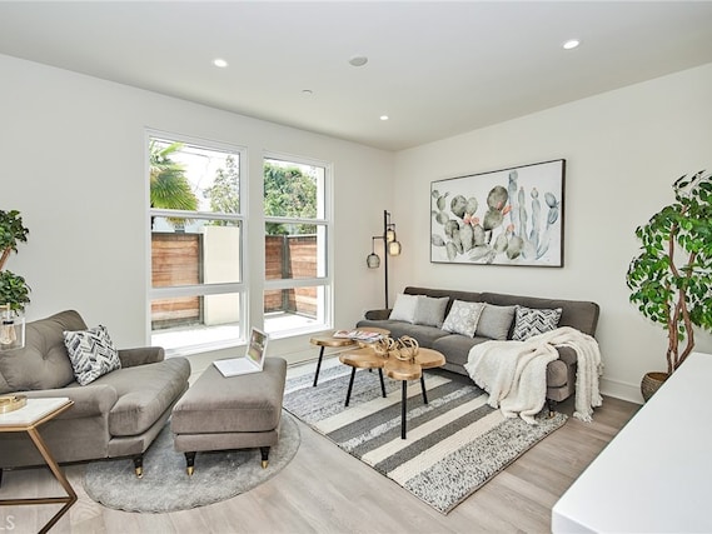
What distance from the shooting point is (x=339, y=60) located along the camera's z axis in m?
2.85

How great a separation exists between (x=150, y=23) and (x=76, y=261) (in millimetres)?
1936

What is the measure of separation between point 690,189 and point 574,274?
1.11 meters

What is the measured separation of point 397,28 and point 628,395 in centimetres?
363

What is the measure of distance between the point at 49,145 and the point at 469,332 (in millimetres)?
4119

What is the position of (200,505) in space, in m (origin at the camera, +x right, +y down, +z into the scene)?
(-0.81, 1.25, 1.94)

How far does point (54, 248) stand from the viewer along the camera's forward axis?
9.55ft

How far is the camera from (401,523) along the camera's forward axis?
186 centimetres

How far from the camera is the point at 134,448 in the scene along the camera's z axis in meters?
2.11

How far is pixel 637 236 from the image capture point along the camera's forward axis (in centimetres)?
325

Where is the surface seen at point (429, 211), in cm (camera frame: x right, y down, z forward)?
(98, -74, 510)

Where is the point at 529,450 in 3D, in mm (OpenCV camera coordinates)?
(1149, 1220, 2558)

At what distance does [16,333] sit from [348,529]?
1899mm

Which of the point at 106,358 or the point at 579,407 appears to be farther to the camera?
the point at 579,407

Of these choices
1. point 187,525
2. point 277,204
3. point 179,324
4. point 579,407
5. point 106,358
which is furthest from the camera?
point 277,204

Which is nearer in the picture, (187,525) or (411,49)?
(187,525)

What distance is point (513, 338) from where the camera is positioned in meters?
3.78

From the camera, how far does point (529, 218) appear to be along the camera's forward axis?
4.11 metres

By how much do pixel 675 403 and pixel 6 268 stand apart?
3959 millimetres

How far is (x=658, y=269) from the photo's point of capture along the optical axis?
291 cm

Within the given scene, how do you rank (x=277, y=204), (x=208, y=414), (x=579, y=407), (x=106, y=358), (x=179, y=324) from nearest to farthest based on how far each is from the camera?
(x=208, y=414)
(x=106, y=358)
(x=579, y=407)
(x=179, y=324)
(x=277, y=204)

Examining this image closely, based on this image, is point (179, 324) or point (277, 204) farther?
point (277, 204)

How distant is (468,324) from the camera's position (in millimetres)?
4006
